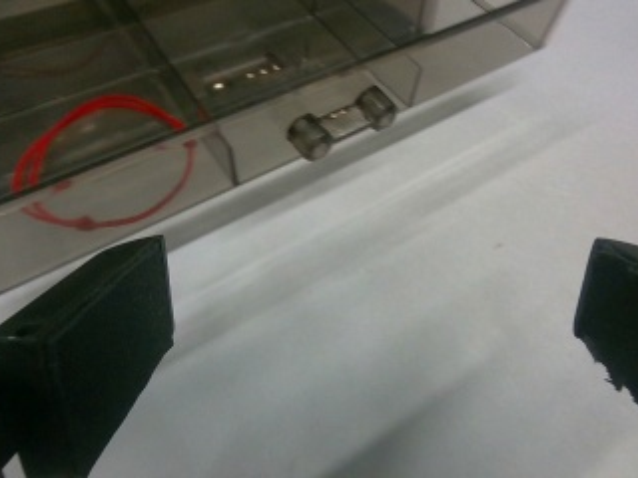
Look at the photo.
the drawer handle at (339, 122) camera distance: 13.3cm
range to pixel (327, 48): 20.7cm
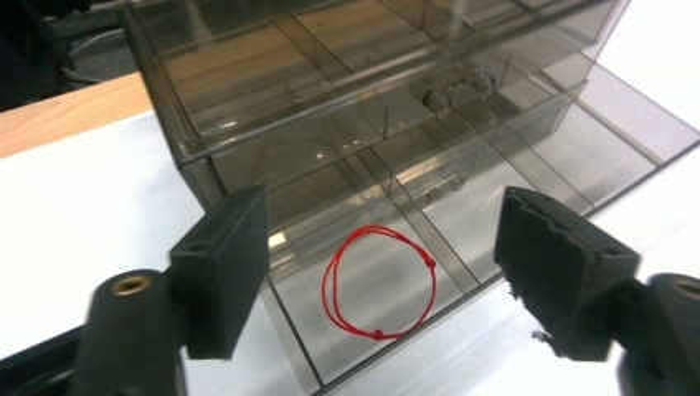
pixel (332, 150) camera distance: 15.1cm
range to the pulled-out drawer at (463, 248): 21.1cm
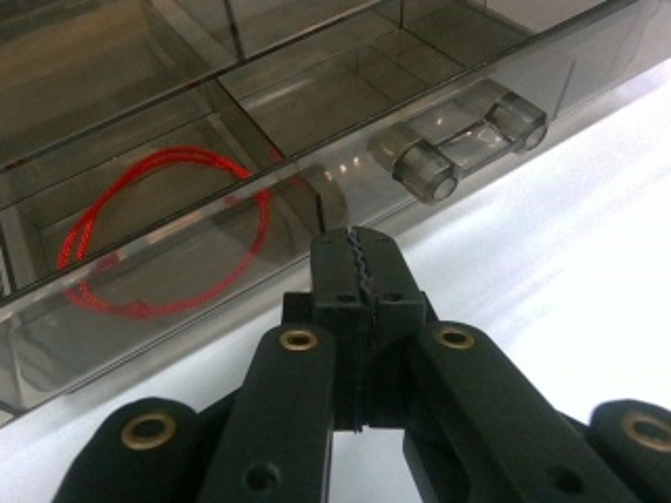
pixel (592, 292) camera distance: 13.8cm
range to pixel (474, 265): 14.7cm
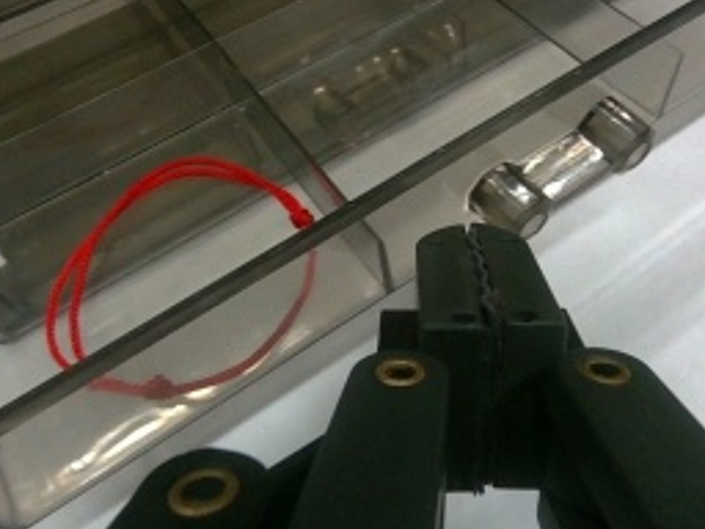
the drawer handle at (563, 169) camera distance: 10.3cm
range to pixel (521, 95): 18.4cm
